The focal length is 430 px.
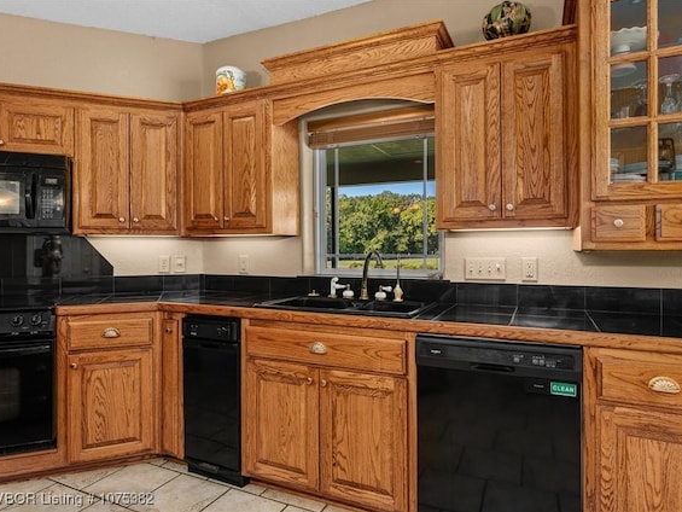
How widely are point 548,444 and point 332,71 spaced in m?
2.07

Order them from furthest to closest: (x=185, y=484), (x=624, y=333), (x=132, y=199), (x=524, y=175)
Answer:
(x=132, y=199), (x=185, y=484), (x=524, y=175), (x=624, y=333)

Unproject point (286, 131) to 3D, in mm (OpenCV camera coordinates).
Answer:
(-336, -776, 2701)

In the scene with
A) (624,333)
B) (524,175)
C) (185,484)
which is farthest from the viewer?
(185,484)

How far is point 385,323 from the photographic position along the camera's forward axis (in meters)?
1.92

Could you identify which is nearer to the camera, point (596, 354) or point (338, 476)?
point (596, 354)

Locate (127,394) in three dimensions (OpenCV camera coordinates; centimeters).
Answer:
(-122, 79, 251)

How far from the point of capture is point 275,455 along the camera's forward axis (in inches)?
86.2

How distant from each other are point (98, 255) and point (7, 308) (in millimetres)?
756

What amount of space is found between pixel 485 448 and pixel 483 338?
434 mm

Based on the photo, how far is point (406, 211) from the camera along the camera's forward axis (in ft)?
8.89

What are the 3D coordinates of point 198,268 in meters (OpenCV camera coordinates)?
(-1.07, 0.09, 3.28)

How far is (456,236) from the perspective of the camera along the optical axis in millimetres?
2376

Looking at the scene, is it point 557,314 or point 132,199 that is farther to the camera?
point 132,199

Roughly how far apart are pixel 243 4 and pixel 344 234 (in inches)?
62.7

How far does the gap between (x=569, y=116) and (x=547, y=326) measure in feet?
3.05

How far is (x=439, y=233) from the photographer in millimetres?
2526

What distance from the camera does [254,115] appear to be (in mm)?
2648

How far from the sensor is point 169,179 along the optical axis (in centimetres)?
292

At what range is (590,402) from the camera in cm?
158

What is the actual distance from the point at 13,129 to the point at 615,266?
3397mm

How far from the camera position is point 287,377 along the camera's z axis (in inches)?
84.7
